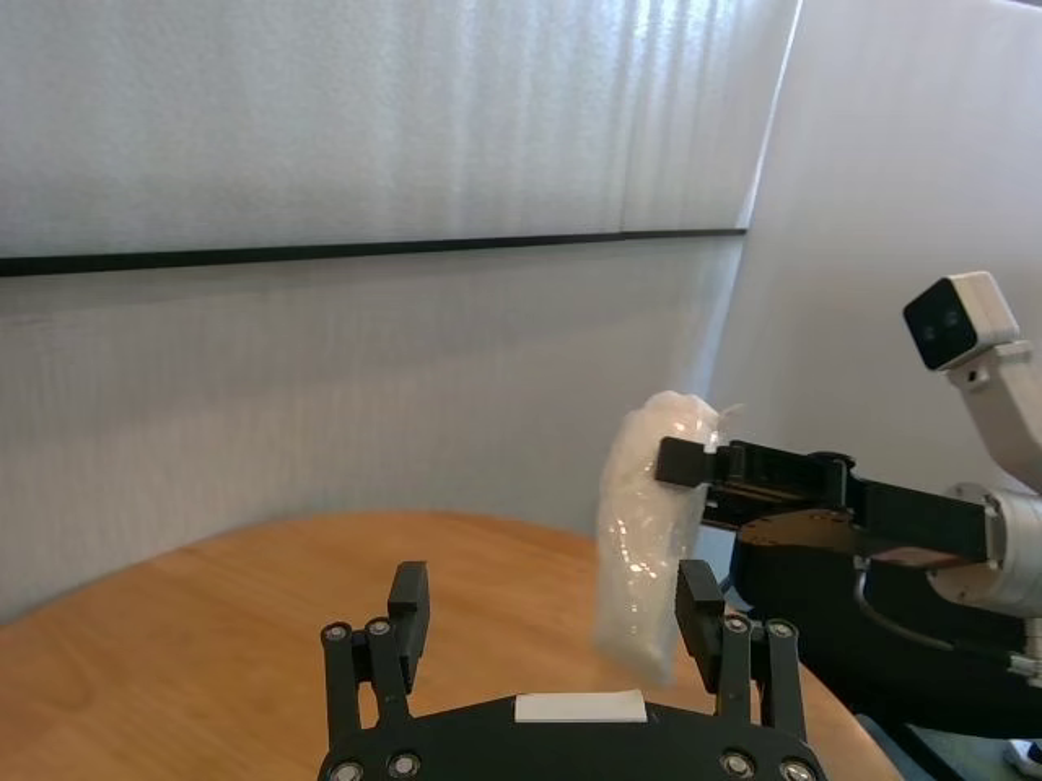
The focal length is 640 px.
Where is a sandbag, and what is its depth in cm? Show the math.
Pixel: (650, 545)
Endpoints: (598, 524), (694, 544)
Size in pixels = √((694 - 598)² + (544 - 524)²) = 98 px
Physical size ≈ 4.1 cm
Distance from the camera = focal length · physical size / size in pixels = 640 · 4.1 / 98 = 26.8 cm
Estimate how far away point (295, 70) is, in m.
0.482
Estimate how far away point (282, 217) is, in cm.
50.7
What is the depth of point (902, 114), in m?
1.049
